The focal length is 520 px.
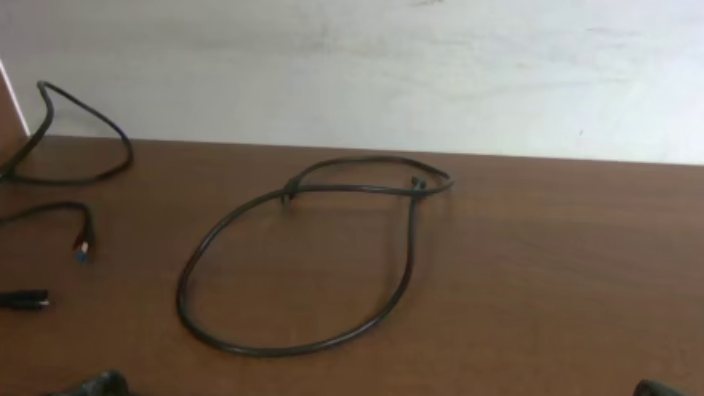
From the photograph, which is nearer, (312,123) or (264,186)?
(264,186)

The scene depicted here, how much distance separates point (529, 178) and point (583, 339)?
25.1cm

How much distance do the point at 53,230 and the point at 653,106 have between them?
2.046 feet

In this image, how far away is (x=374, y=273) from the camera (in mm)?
414

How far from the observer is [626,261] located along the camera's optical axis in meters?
0.413

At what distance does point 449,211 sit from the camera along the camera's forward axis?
0.497m

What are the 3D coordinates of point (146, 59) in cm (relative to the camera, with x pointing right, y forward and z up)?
(-24.2, 63.6, 16.2)

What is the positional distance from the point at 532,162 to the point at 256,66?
33.9 cm

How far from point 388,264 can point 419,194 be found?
0.125 metres

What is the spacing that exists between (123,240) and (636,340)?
42.3 centimetres

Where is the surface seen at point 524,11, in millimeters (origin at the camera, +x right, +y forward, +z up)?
(180, 535, 194)

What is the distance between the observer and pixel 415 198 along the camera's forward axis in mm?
522

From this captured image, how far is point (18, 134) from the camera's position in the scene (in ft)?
2.297

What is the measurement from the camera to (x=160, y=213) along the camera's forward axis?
1.685 feet

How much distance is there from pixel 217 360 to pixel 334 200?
0.224 m

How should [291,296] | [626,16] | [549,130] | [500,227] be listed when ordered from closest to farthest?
[291,296] → [500,227] → [626,16] → [549,130]

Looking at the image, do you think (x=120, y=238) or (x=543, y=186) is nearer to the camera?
(x=120, y=238)

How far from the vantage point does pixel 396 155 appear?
616 millimetres

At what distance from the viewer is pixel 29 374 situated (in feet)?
1.093

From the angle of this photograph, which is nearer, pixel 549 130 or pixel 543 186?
pixel 543 186

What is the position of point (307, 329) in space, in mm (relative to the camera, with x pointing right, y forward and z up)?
(-30, 358, -91)

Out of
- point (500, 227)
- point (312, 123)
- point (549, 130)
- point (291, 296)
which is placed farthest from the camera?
point (312, 123)

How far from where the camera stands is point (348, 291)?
0.394 metres
